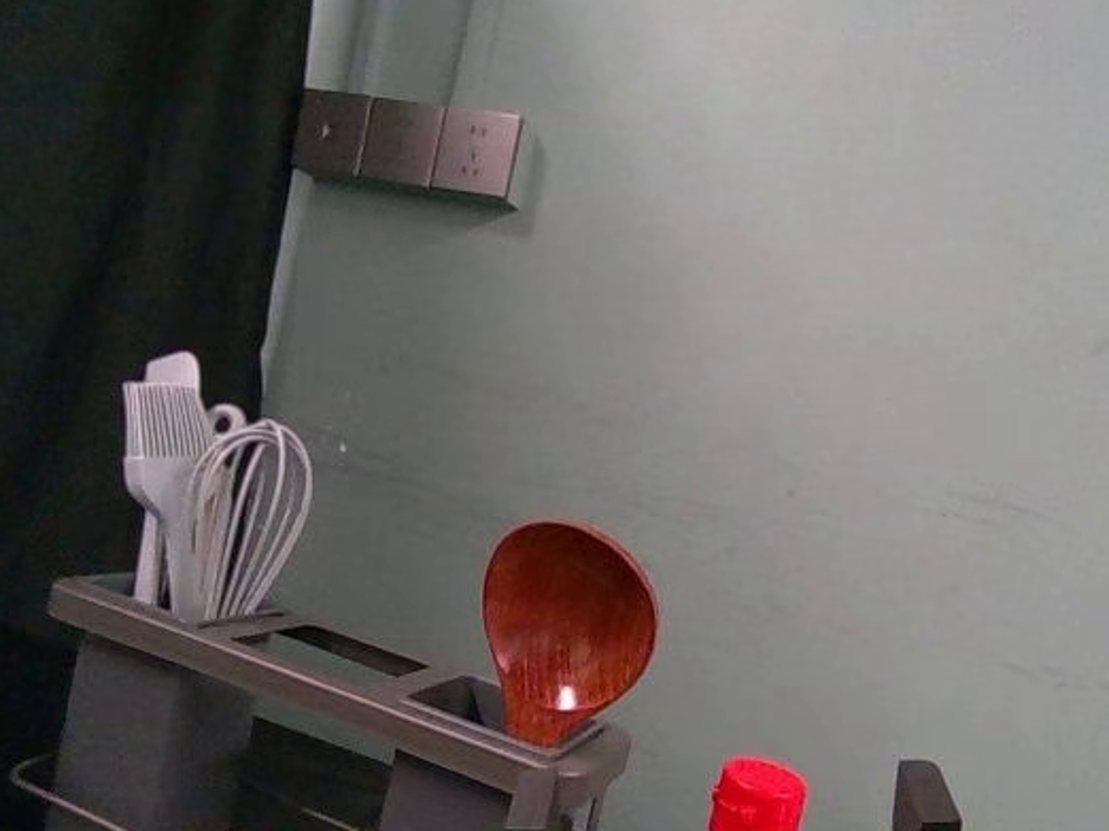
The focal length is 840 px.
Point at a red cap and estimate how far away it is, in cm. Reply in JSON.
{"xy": [759, 795], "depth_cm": 25.9}
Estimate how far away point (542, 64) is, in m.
0.885
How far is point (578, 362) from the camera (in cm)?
88.0
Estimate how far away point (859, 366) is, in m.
0.815
